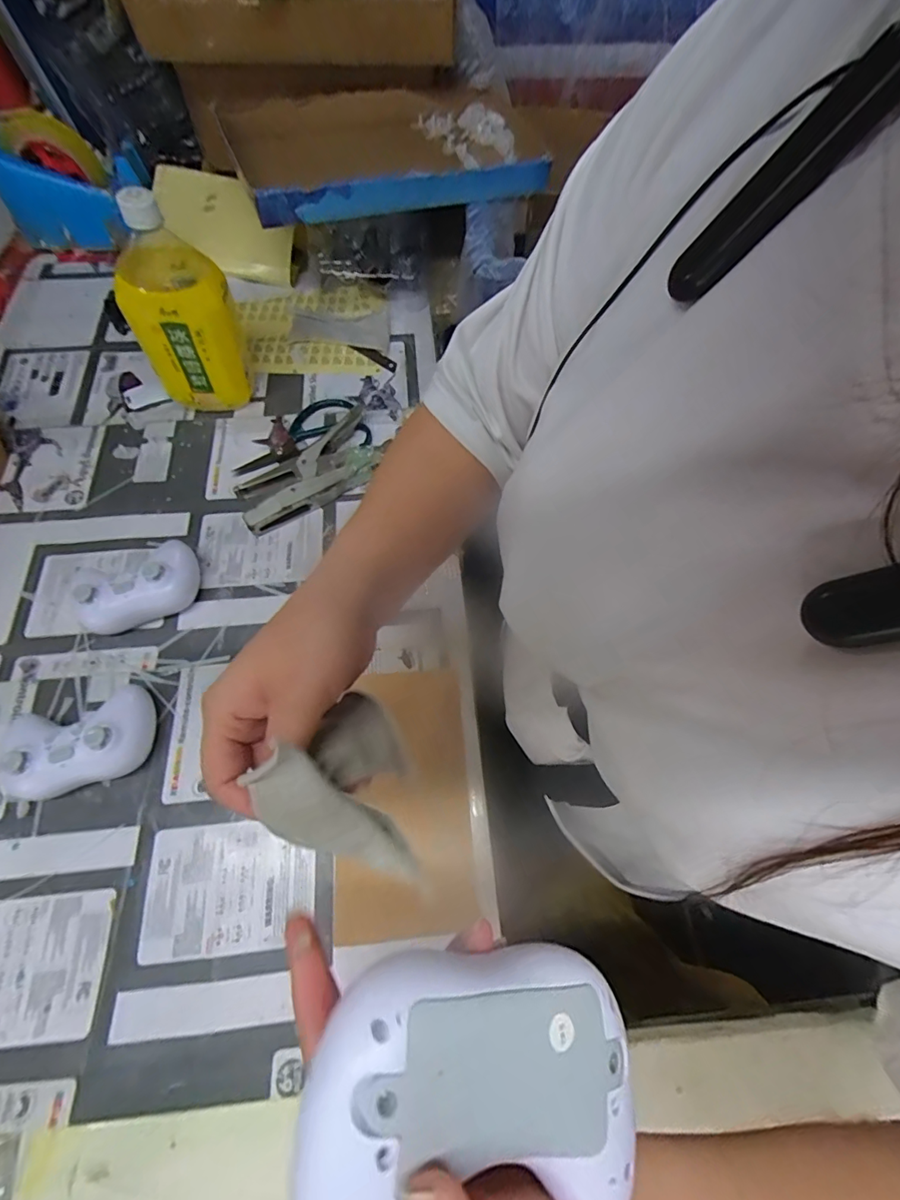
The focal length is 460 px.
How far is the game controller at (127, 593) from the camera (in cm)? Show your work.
Opposite edges: (74, 610), (199, 567)
Actual size: about 12.7 cm
Apparent size = sqrt((199 - 74)^2 + (610 - 567)^2) = 132 px
Depth = focal length * actual size / apparent size = 460 * 12.7 / 132 = 44.3 cm
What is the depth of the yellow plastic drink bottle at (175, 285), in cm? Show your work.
Opposite edges: (116, 193), (240, 408)
Actual size: about 25.8 cm
Apparent size = sqrt((240 - 116)^2 + (408 - 193)^2) = 248 px
Depth = focal length * actual size / apparent size = 460 * 25.8 / 248 = 47.9 cm
